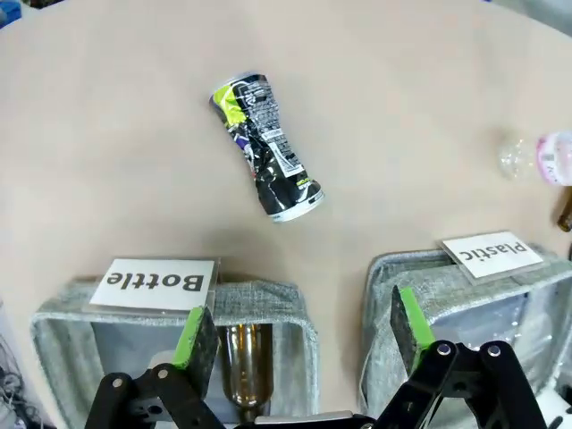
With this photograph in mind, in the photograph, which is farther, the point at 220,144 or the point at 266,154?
the point at 220,144

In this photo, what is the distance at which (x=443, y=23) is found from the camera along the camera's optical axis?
30.8 cm

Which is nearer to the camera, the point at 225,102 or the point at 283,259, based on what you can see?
the point at 225,102

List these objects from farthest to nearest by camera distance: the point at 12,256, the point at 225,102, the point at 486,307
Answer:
the point at 486,307
the point at 12,256
the point at 225,102

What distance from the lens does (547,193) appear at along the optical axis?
355 mm

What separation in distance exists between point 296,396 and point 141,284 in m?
0.21

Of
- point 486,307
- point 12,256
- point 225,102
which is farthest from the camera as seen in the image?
point 486,307

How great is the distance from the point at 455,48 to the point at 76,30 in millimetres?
442

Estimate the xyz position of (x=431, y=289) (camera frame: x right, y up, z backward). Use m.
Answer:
(0.127, -0.061, -0.261)

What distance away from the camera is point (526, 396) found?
0.06 metres

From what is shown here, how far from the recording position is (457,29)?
0.31m

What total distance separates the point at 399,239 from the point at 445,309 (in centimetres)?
11.8

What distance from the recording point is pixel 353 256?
33.6 cm

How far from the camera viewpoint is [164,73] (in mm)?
289

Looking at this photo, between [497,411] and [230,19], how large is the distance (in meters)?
0.36

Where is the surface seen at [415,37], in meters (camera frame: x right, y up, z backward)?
(0.146, 0.207, -0.308)

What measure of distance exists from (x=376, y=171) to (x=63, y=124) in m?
0.34

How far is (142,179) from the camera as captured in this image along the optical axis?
30.3cm

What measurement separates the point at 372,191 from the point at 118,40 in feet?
1.04

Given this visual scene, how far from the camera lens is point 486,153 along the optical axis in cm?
33.6

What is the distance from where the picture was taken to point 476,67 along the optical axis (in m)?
0.32

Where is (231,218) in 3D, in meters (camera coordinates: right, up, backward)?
(-0.054, 0.001, -0.318)
